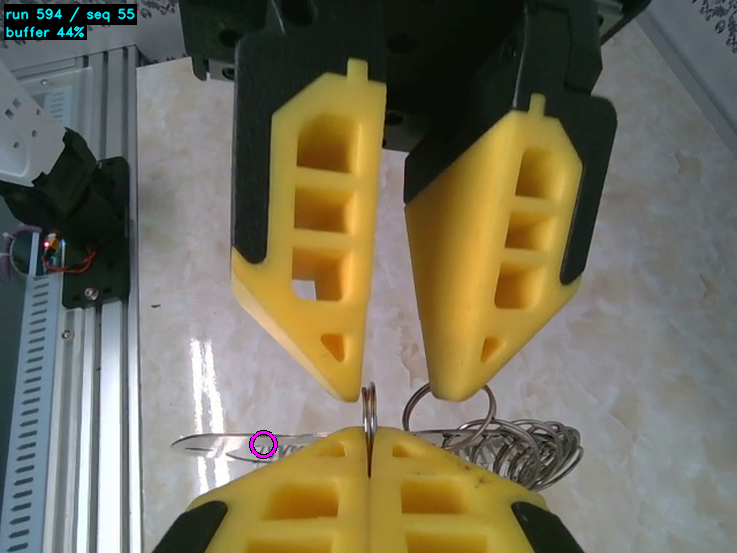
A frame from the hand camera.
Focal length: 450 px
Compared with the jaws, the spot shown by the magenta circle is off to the left.
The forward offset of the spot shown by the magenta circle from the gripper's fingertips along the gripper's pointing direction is 0.243 m.
